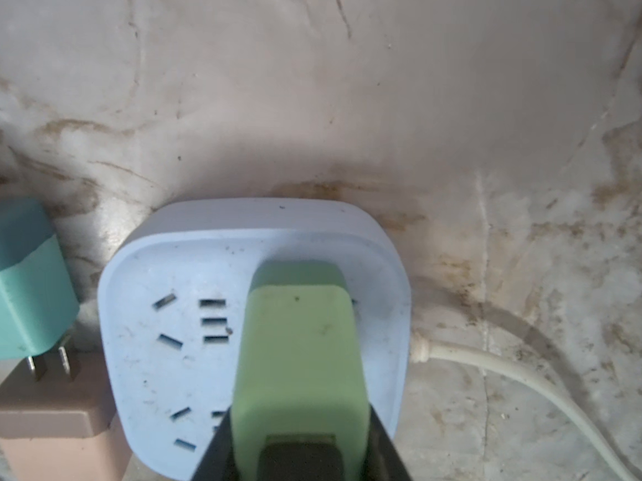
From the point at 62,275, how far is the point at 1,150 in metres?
0.044

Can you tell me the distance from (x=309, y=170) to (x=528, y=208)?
0.081 metres

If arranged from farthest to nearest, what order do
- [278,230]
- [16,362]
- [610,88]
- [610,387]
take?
[610,387]
[16,362]
[610,88]
[278,230]

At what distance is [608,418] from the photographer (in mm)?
185

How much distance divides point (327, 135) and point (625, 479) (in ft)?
0.716

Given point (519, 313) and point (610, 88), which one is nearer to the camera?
point (610, 88)

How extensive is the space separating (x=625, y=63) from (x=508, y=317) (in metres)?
0.092

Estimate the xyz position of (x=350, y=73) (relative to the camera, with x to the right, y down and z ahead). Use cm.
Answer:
(0.9, -5.0, 11.6)

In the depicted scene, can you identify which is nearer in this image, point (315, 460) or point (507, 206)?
point (315, 460)

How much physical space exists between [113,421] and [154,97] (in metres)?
0.112

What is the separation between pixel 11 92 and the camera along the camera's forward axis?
11.0 cm

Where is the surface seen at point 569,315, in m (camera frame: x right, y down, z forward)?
(0.100, 0.027, 0.159)

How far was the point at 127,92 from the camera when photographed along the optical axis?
113mm

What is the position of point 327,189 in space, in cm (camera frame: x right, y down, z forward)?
(0.2, -1.7, 13.0)

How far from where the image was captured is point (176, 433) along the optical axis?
13.1 cm

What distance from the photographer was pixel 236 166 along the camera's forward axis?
0.410 ft

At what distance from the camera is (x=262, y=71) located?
0.114 meters

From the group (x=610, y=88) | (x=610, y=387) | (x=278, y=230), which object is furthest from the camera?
(x=610, y=387)

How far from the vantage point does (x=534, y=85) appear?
0.122m

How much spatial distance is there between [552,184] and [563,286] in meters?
0.042

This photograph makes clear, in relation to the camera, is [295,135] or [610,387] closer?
[295,135]

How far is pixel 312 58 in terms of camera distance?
0.371 feet

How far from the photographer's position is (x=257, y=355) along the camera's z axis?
0.244 feet
